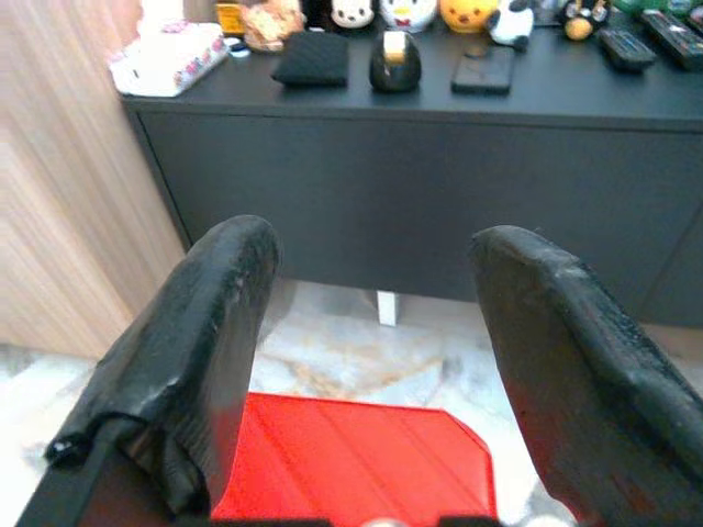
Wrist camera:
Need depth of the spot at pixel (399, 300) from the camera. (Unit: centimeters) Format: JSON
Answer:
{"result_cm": 114.0}
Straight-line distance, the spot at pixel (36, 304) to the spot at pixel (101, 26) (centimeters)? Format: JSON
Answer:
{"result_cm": 45.2}
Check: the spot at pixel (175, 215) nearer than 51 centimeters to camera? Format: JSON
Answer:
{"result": false}
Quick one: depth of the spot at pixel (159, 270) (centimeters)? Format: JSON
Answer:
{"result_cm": 72.7}
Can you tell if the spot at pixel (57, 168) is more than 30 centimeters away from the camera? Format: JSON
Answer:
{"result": true}
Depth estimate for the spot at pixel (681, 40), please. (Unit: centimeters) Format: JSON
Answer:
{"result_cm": 62.1}
